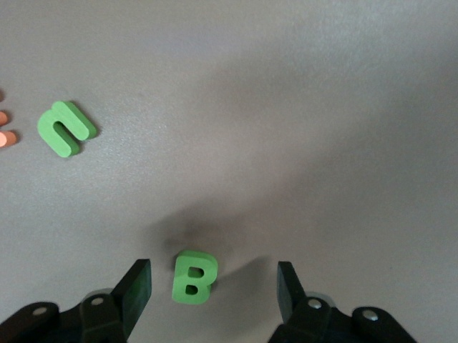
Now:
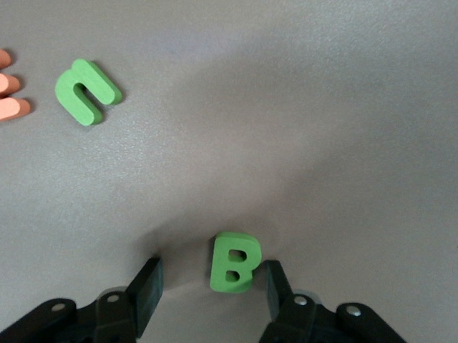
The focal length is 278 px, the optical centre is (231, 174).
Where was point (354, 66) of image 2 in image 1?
[301, 111]
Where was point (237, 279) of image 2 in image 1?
[195, 292]
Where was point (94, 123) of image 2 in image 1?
[72, 154]
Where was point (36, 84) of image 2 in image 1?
[21, 119]
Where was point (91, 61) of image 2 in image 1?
[69, 102]
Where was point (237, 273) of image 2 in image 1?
[195, 287]
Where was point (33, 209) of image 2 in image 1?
[17, 226]
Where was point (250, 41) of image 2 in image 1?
[209, 87]
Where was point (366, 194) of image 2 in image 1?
[311, 221]
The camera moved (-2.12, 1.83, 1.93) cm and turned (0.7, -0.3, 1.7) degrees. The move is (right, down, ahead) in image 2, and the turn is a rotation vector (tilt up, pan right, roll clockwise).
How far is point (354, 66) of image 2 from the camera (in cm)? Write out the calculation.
In image 1: (301, 111)
Lens distortion: small
Without the rotation = (301, 111) rotated by (-0.7, 0.3, -1.7) degrees = (301, 112)
Parallax in x = 301 - 354 = -53 px
Pixels from centre = 301 - 231 = 70 px
Depth = (focal length * move right - pixels from centre * move ahead) / parallax = (278 * (-2.12) - 70 * 1.93) / (-53) = (-589.36 - 135.1) / (-53) = -724.46 / (-53) = 13.7 cm
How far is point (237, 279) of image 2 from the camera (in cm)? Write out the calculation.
In image 1: (195, 292)
Lens distortion: small
Without the rotation = (195, 292) rotated by (-0.7, 0.3, -1.7) degrees = (200, 297)
Parallax in x = 200 - 237 = -37 px
Pixels from centre = 200 - 231 = -31 px
Depth = (focal length * move right - pixels from centre * move ahead) / parallax = (278 * (-2.12) - (-31) * 1.93) / (-37) = (-589.36 - (-59.83)) / (-37) = -529.53 / (-37) = 14.3 cm
